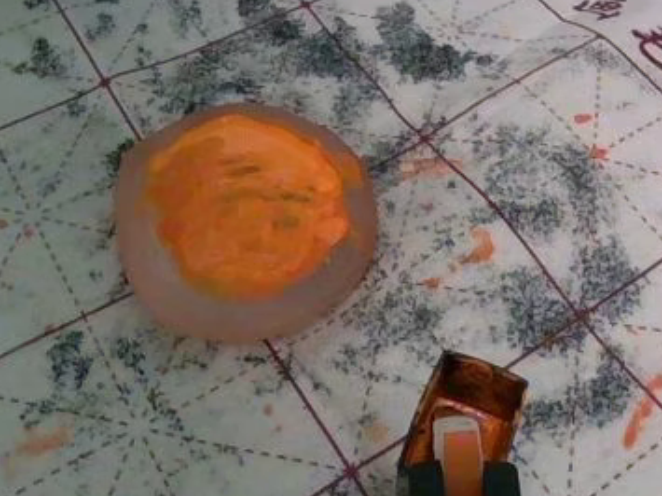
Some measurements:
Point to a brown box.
column 493, row 385
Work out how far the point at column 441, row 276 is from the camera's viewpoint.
Roughly 26.6 cm from the viewpoint.
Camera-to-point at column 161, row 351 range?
26.3 cm, roughly.
